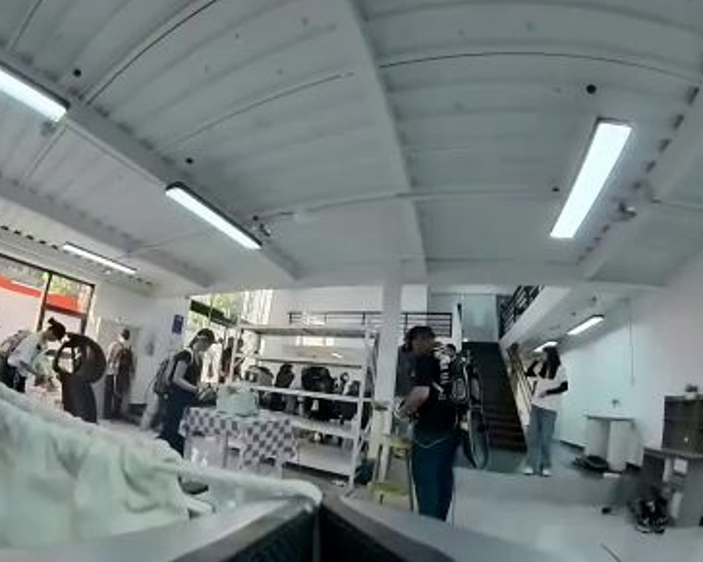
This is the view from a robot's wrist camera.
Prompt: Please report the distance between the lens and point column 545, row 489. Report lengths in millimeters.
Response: 2602 mm

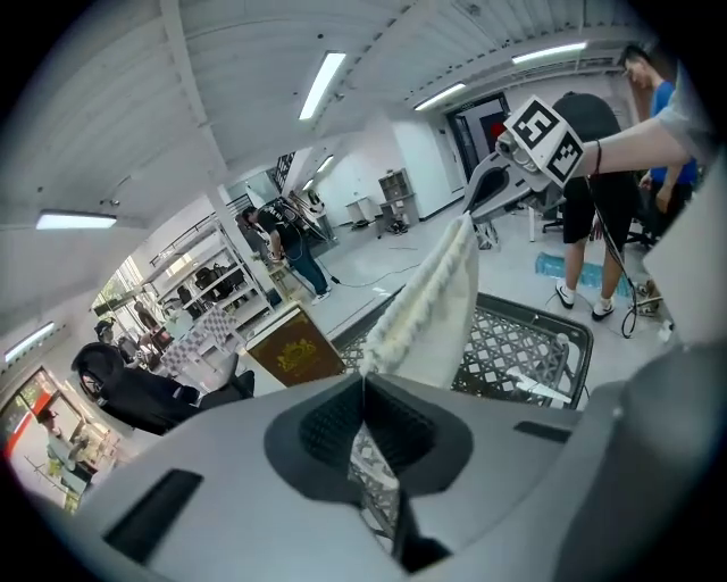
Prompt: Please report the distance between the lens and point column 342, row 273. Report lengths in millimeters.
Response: 3133 mm

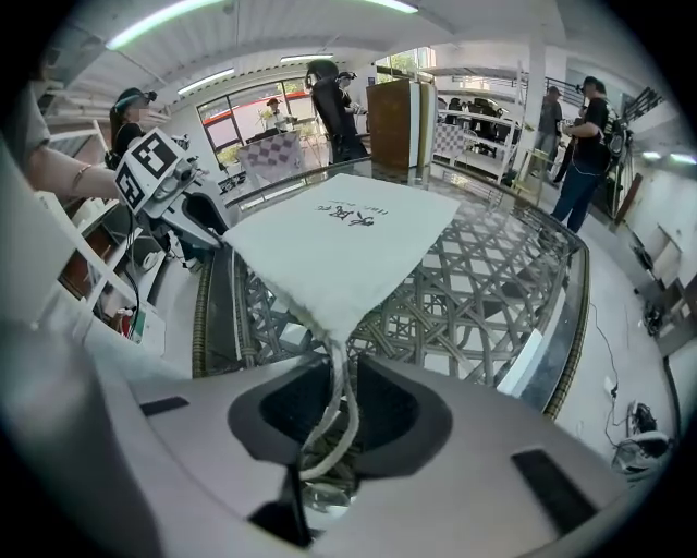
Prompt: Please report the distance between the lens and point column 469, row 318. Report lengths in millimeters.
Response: 130 mm

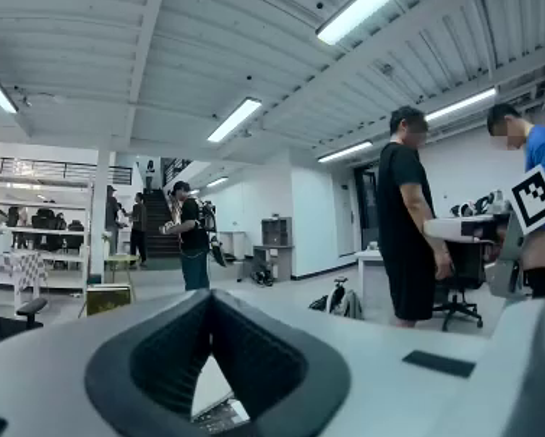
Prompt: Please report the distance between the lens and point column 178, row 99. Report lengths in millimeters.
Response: 2493 mm

